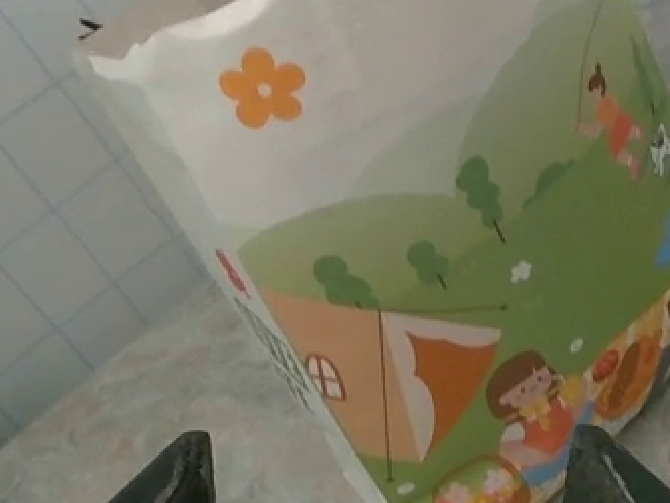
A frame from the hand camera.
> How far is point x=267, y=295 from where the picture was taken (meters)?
Close to 0.277 m.
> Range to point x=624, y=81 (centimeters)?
Approximately 30.9 cm.
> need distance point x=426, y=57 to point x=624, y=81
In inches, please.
Roughly 4.2 in in a straight line.
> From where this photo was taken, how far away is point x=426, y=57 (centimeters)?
24.9 cm from the camera.
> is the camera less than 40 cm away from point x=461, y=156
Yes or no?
Yes.
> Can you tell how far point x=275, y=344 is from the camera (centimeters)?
Close to 32.2 cm.
